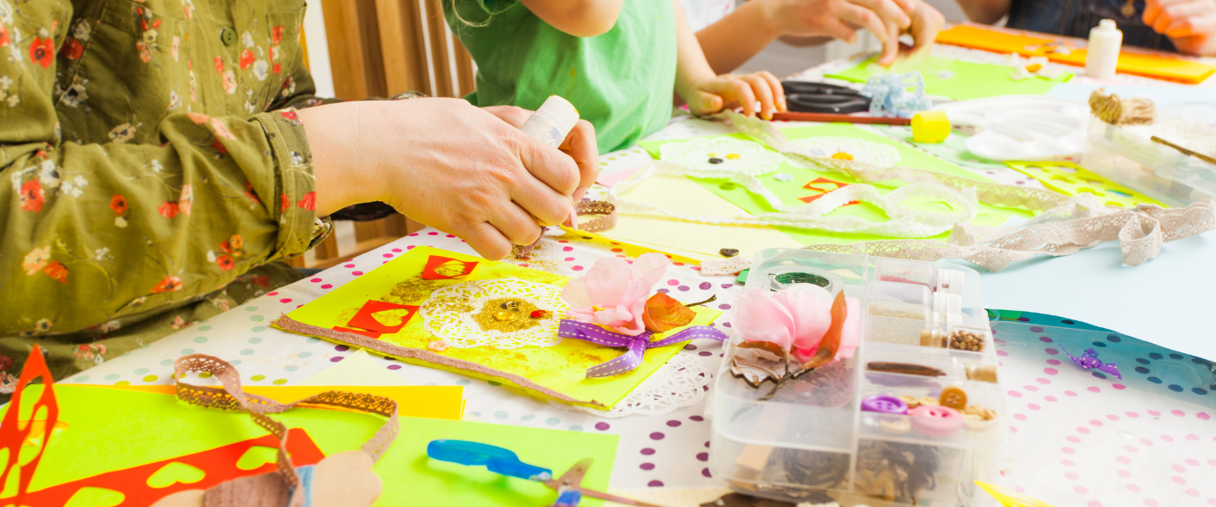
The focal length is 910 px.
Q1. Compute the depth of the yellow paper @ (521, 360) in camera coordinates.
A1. 53.7 centimeters.

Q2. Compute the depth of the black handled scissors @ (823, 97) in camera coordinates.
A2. 112.4 centimeters.

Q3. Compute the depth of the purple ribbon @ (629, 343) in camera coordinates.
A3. 54.8 centimeters.

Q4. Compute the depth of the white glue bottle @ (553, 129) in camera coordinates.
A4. 63.2 centimeters.

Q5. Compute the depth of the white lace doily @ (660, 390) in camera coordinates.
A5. 51.7 centimeters.

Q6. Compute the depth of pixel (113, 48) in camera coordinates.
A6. 59.8 centimeters.

